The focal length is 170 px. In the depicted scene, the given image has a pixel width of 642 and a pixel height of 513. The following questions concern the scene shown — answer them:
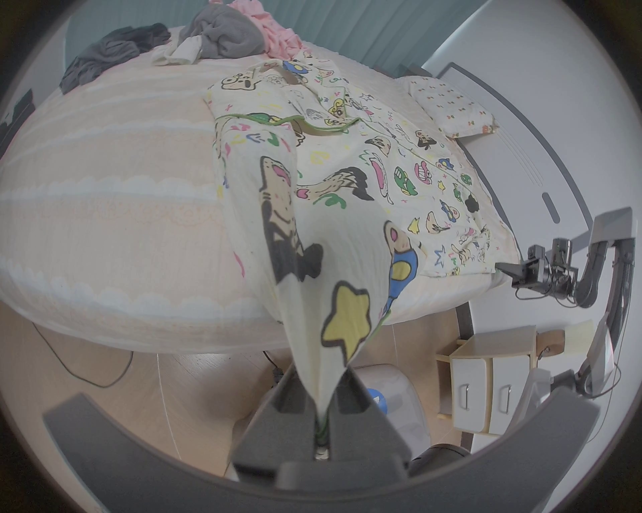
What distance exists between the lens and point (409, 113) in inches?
18.13

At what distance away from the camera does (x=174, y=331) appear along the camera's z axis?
8.3 centimetres

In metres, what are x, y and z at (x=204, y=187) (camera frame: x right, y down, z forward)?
(-0.078, -0.046, 0.099)

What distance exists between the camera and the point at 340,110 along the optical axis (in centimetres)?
20.5

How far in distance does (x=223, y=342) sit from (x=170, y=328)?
4.8 cm

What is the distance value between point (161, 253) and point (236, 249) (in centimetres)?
4.7

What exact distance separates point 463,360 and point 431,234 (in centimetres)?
75.3

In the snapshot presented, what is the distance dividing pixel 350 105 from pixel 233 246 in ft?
0.967

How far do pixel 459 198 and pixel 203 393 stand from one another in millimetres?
788

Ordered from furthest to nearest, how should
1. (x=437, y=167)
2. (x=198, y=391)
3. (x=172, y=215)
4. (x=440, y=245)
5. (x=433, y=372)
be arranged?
(x=433, y=372) → (x=198, y=391) → (x=437, y=167) → (x=440, y=245) → (x=172, y=215)

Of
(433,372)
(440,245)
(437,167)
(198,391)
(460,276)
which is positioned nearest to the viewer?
(440,245)

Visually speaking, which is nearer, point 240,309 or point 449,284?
point 240,309

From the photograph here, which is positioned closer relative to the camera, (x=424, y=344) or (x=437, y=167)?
(x=437, y=167)

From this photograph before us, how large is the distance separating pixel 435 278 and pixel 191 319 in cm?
23.0

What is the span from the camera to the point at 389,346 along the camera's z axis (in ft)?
1.999

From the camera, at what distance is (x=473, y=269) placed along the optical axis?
0.232 meters

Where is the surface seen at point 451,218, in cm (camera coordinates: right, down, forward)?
(19.9, -5.7, 22.0)

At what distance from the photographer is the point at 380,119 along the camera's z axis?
0.871 feet

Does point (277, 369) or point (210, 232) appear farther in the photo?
point (277, 369)

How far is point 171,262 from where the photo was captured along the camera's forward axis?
0.081 metres

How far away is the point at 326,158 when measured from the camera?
14.7 centimetres

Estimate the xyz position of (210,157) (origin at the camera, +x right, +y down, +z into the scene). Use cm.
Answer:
(-8.3, -7.4, 10.7)

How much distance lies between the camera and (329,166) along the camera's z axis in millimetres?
144
